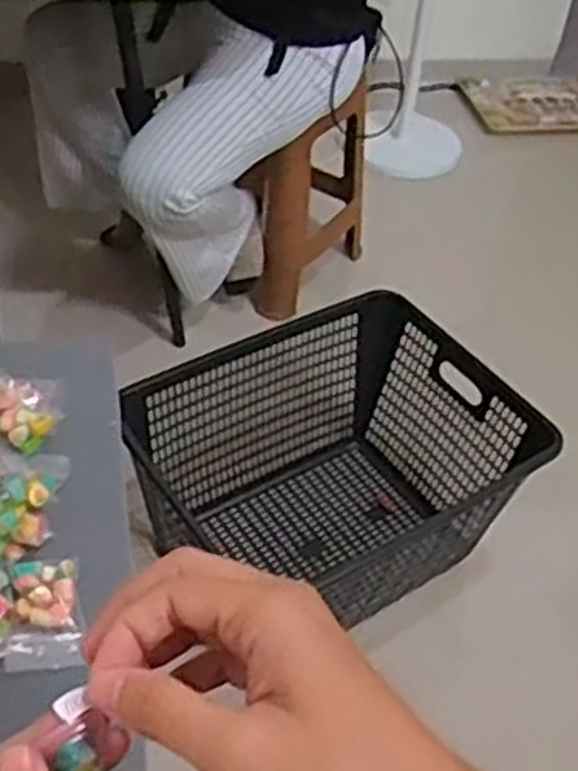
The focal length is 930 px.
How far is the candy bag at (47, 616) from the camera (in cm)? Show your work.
Edge pixels: (42, 561), (42, 671)
Actual size: about 5.4 cm
Apparent size = 671 - 561 = 110 px
Distance from the camera = focal length * actual size / apparent size = 930 * 5.4 / 110 = 45.7 cm
